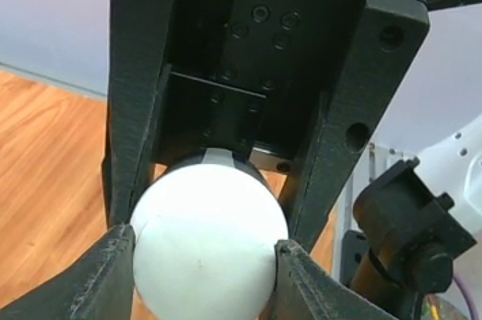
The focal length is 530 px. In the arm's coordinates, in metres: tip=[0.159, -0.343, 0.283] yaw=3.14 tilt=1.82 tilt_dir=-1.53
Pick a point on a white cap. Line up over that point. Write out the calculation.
White cap: at (208, 223)
Spot straight below the gripper: (206, 245)
Error right in the picture ~ -0.002 m
Error up in the picture ~ -0.003 m
Picture right, in the arm's axes = (cos(yaw), sin(yaw)) = (cos(3.14), sin(3.14)) = (-1.000, 0.002)
Picture up, in the arm's axes = (-sin(yaw), cos(yaw)) = (-0.002, -1.000)
Move = error right * picture right + error up * picture up = -0.002 * (-1.000, 0.002) + (-0.003) * (-0.002, -1.000) = (0.002, 0.003) m
Goal = tip + move = (0.159, -0.343) + (0.002, 0.003) = (0.161, -0.340) m
Length of the move = sqrt(0.002**2 + 0.003**2) = 0.004 m
Already lined up (within 0.02 m)? 0.004 < 0.02, so yes
